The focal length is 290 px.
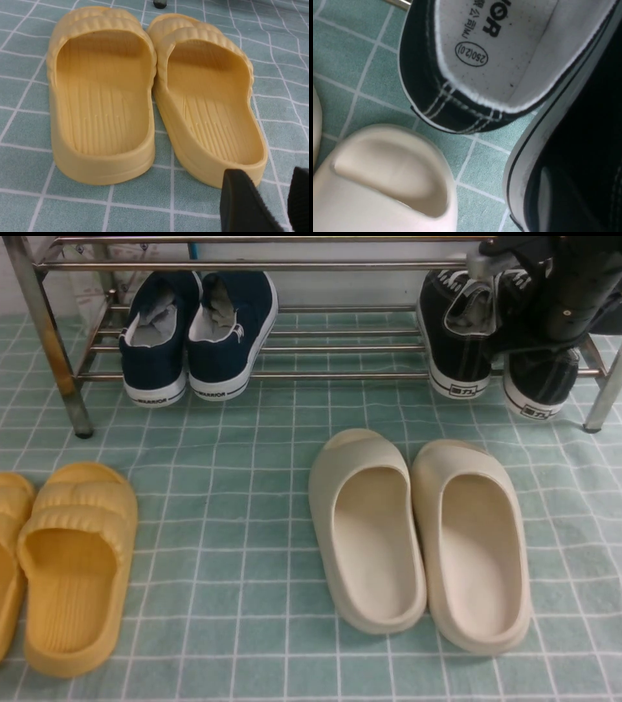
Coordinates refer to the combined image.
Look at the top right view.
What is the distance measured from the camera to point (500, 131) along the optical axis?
23.8cm

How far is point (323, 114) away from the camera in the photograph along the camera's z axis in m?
0.208

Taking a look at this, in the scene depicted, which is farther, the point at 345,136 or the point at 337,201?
the point at 345,136

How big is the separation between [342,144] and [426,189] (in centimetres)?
6.6

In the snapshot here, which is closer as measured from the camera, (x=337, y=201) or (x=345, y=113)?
(x=337, y=201)

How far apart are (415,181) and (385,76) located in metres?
0.079

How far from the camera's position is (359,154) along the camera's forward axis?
0.646 feet

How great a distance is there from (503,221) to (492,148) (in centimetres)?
6.4

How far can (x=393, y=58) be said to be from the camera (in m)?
0.214

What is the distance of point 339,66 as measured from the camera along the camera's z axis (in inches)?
8.20

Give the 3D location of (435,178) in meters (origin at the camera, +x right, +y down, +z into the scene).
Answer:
(-0.023, 0.046, 0.211)

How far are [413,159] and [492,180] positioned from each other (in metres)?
0.069

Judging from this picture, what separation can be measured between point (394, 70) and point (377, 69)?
1.2 cm

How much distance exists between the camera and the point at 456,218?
217 millimetres

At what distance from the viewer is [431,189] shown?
0.689 ft

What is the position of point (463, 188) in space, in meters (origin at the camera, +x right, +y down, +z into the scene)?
(-0.003, 0.058, 0.234)

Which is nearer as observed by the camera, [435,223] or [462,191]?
[435,223]

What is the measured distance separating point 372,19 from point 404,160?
0.108 m

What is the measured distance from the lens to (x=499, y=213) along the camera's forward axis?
9.59 inches

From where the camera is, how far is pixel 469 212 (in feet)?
0.781

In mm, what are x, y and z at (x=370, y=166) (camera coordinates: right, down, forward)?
(-68, 35, 202)
